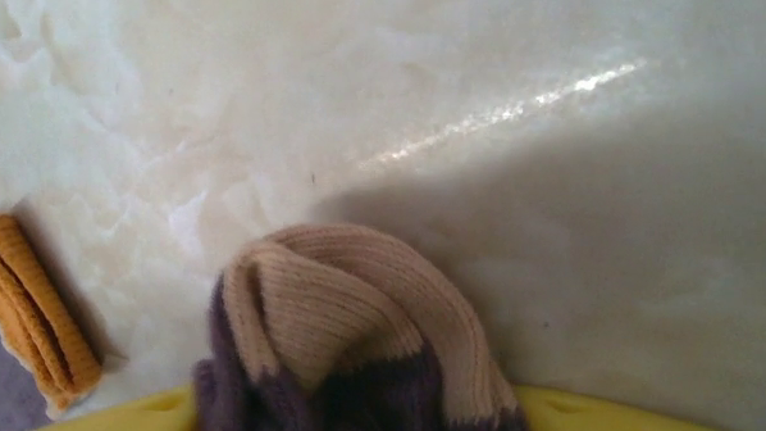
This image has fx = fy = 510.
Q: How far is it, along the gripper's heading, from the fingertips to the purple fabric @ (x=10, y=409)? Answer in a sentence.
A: For the fingertips to be even with the purple fabric @ (x=10, y=409), the arm must advance 116mm.
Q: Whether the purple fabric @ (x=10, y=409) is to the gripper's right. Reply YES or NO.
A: NO
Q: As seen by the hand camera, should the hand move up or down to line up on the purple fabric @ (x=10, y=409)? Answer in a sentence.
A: To be aimed dead at the purple fabric @ (x=10, y=409), I should move in my camera view down.
